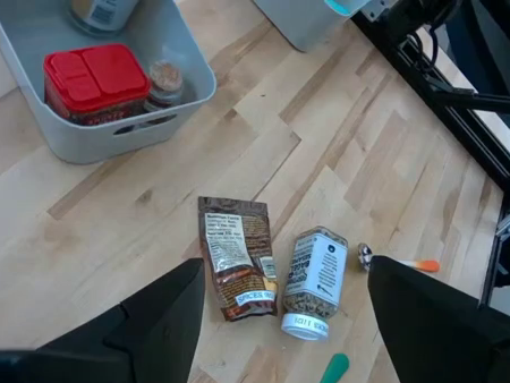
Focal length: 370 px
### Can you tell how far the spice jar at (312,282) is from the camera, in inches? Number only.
13.8

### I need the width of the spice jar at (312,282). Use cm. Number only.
5.5

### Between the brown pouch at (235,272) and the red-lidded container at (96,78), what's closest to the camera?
red-lidded container

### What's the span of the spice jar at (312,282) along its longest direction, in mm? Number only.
112

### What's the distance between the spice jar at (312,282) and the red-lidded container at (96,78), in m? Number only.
0.251

